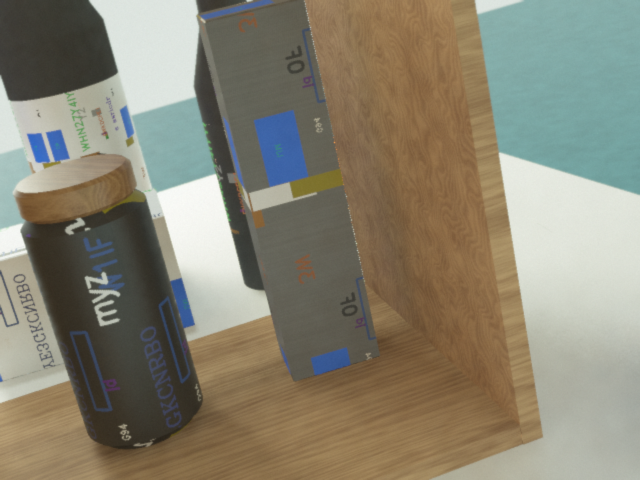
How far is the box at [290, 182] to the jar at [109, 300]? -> Roughly 10.2 cm in a straight line.
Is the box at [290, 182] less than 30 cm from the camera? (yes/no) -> no
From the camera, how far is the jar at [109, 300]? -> Around 46.1 cm.
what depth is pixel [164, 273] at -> Roughly 48.5 cm from the viewpoint.
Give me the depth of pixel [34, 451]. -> It's about 51.3 cm away.
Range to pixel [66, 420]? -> Roughly 53.8 cm.
